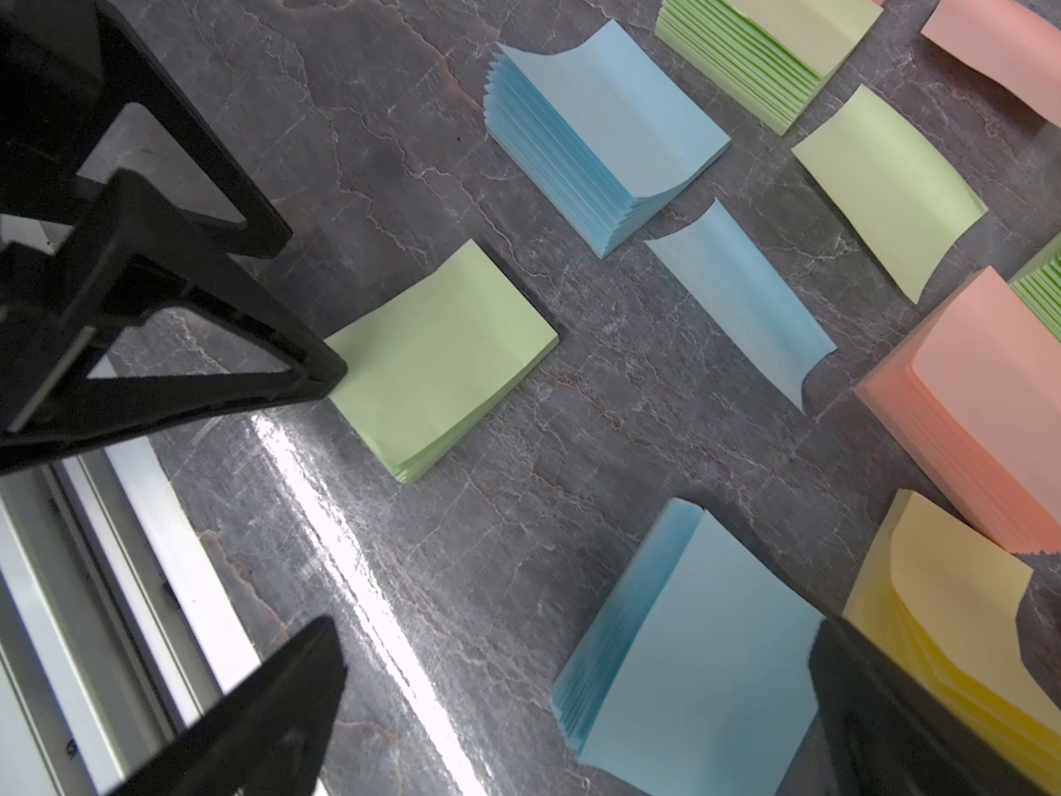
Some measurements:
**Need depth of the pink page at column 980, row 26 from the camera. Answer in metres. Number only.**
0.247

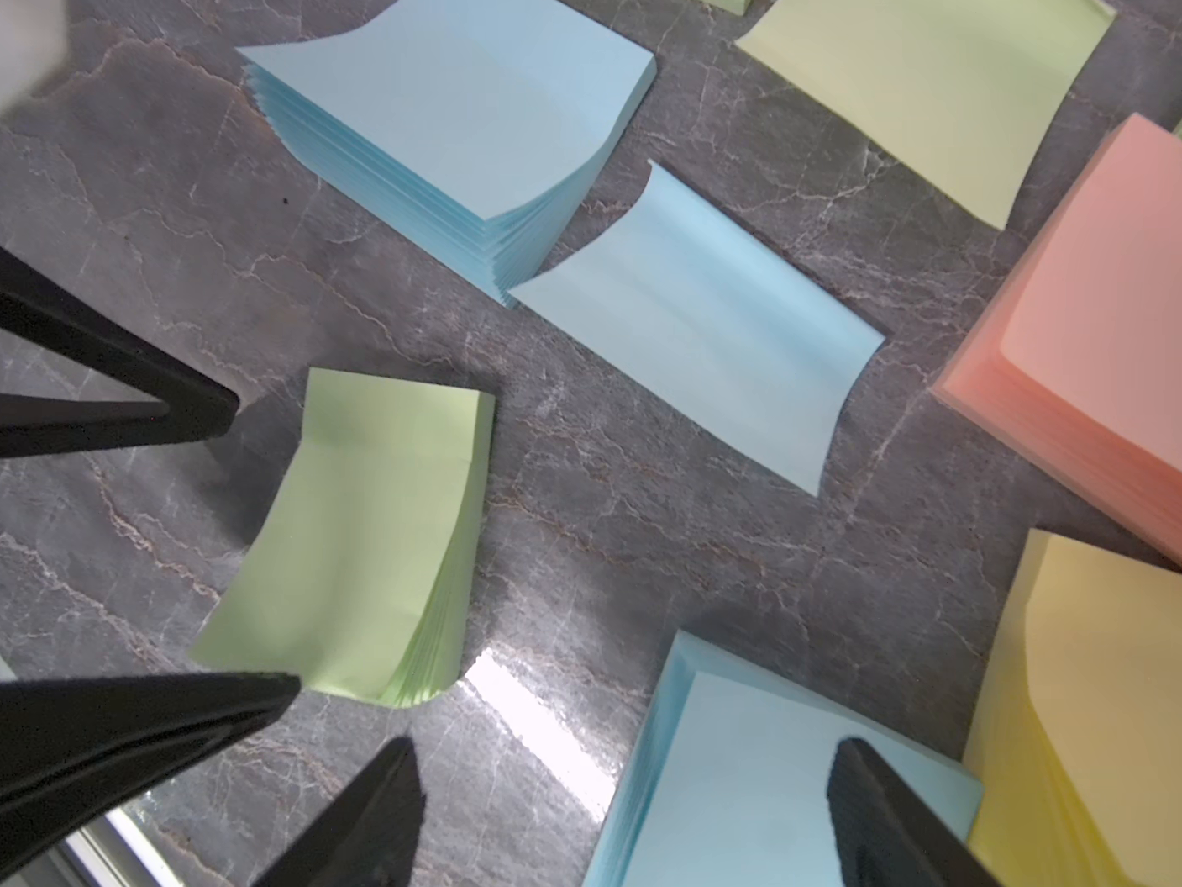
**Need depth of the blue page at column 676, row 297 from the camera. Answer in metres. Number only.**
0.155

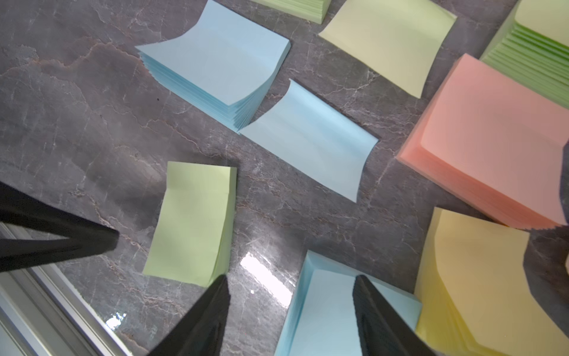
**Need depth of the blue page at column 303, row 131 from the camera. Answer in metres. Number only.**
0.152

